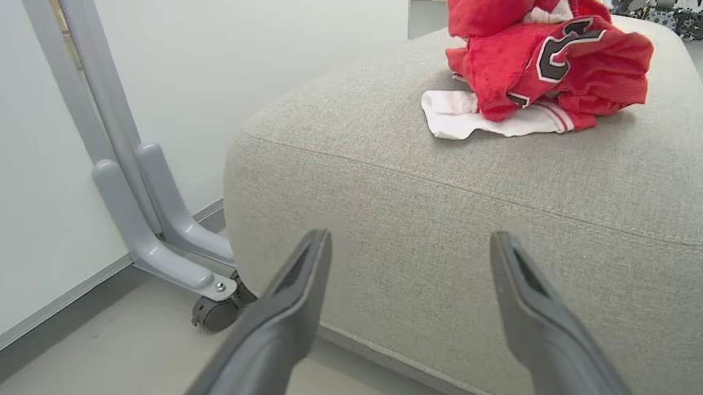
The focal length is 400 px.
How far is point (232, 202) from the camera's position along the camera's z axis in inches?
18.93

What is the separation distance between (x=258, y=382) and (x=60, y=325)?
75.6 cm

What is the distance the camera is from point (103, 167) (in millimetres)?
612

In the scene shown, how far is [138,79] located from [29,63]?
137mm

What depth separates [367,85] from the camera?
477 millimetres

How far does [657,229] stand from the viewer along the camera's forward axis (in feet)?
0.881

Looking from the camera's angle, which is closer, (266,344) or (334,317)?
(266,344)

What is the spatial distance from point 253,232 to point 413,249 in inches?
8.16

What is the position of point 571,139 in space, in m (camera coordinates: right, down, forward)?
(0.198, -0.053, 0.339)

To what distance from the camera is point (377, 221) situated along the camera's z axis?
36.5cm

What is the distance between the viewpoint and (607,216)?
28.3 centimetres

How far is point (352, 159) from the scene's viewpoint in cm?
38.5

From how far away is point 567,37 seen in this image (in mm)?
320

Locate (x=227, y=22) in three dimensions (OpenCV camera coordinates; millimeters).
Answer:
(-213, -309, 743)

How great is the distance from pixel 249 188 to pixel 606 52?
373 mm

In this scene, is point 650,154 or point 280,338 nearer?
point 280,338

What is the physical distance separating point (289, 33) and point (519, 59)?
652 mm

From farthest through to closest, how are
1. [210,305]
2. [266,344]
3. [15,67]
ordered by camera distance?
[210,305]
[15,67]
[266,344]

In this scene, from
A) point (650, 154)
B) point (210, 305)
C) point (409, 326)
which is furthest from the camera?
point (210, 305)

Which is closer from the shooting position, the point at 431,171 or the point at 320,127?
the point at 431,171

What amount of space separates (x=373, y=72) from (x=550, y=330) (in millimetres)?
482

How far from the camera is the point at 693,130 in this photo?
1.178 ft

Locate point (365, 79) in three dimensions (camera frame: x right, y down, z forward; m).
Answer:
(0.020, -0.145, 0.497)
